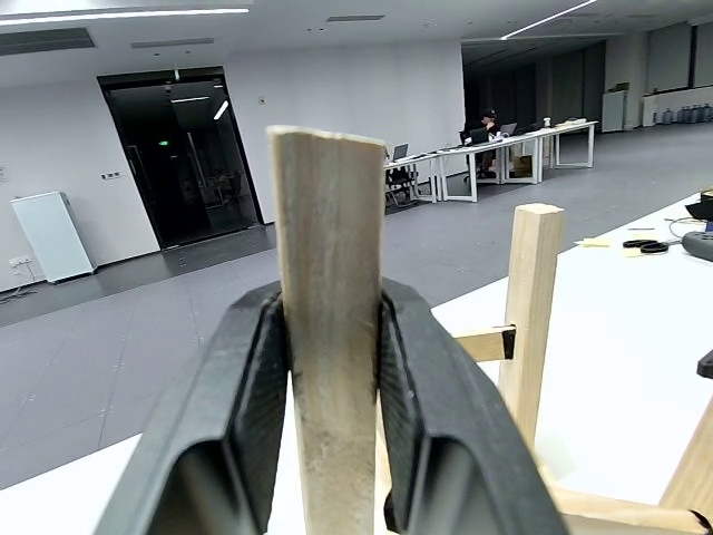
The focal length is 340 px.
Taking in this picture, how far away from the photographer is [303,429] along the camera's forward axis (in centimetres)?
8.6

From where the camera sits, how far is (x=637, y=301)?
49.1 cm

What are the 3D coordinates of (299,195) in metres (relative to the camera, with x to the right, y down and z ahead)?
(-0.011, -0.018, 0.070)

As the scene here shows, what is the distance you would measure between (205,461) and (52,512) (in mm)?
425

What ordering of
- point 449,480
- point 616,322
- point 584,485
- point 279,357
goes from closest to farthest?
point 449,480 < point 279,357 < point 584,485 < point 616,322

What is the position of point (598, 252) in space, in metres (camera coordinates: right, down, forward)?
(0.493, -0.056, 0.677)

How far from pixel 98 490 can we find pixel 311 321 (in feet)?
1.352

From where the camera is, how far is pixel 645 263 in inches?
23.55

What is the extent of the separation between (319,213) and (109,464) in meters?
0.452

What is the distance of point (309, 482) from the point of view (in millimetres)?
92

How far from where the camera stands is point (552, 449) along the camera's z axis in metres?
0.303

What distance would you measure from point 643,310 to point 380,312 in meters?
0.557

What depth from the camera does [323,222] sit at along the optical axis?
72 mm

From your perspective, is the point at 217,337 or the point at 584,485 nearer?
the point at 217,337

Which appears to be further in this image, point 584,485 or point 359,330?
point 584,485

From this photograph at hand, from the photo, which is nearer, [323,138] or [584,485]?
[323,138]

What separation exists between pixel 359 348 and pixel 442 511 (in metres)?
0.035

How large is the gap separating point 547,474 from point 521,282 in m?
0.179

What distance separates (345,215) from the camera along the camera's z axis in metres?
0.072

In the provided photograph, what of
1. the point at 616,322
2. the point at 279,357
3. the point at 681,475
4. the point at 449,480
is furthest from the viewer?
the point at 616,322

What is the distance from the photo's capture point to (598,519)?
0.159 meters

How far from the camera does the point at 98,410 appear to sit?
57.35 inches

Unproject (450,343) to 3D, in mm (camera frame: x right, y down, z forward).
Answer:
(19, 12, 66)
